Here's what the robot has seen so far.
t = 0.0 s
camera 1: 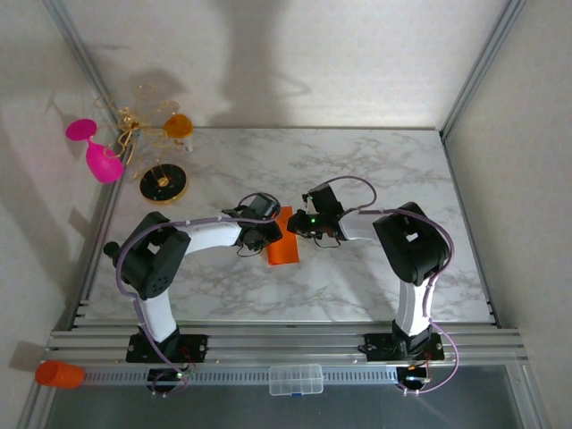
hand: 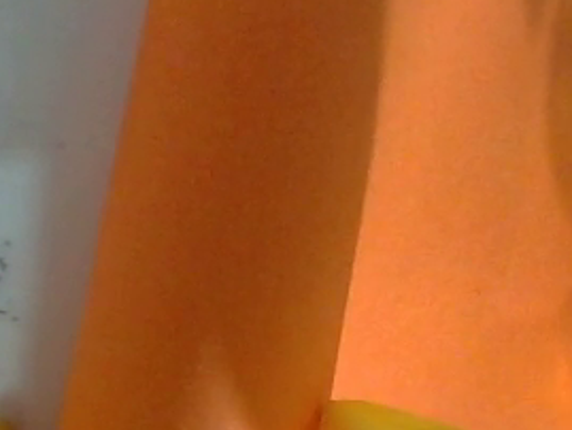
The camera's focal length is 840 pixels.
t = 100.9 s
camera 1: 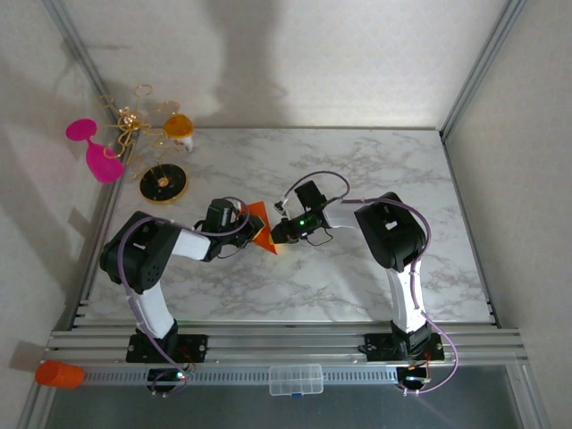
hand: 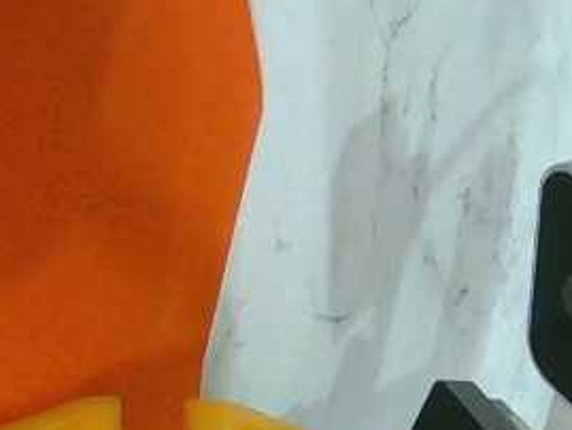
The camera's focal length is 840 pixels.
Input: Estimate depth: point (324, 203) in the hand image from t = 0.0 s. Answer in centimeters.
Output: 8.8 centimetres
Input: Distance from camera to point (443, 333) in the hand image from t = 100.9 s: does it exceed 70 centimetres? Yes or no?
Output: no
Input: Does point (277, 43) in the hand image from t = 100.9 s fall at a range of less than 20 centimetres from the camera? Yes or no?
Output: yes
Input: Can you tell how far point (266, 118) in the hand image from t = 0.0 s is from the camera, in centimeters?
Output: 8.1 centimetres
